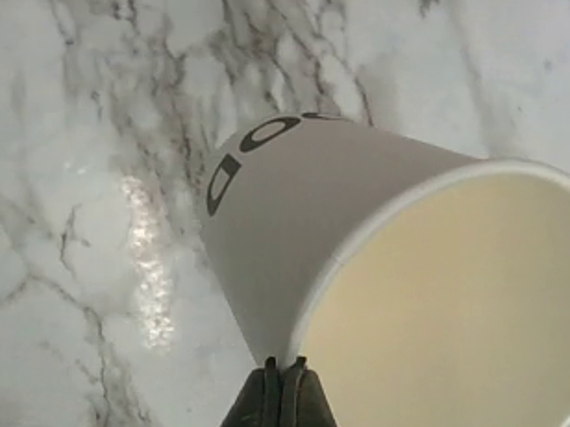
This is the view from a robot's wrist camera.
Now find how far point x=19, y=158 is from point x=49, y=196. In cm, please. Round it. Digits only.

2

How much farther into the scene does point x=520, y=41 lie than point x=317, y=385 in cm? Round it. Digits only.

26

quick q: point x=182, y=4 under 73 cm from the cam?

Yep.

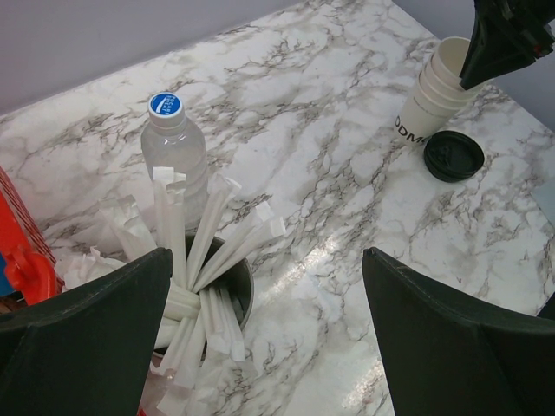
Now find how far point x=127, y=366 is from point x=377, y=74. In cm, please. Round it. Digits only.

68

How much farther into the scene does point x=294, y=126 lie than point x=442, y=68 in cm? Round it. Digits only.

11

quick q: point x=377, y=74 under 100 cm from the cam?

Yep.

